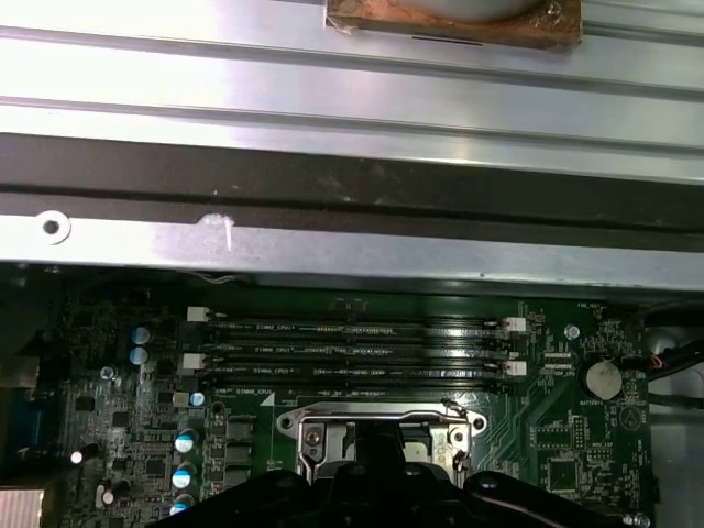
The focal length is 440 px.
Taking depth into account, the surface at column 51, row 222 and the surface at column 367, row 177 are 4.7 centimetres apart.
Of the surface at column 512, row 425 and the surface at column 367, row 177, nearest the camera position is the surface at column 367, row 177.
The distance from the surface at column 559, row 24 to the surface at column 545, row 393 is 22.1 centimetres.
From where the picture was taken, the surface at column 51, row 222 is about 6.3 centimetres away.
Measured in 3D, the distance from the surface at column 378, row 23 to the surface at column 216, row 238 is 24.0 centimetres.
The surface at column 545, row 393 sits 22.4 centimetres from the camera.
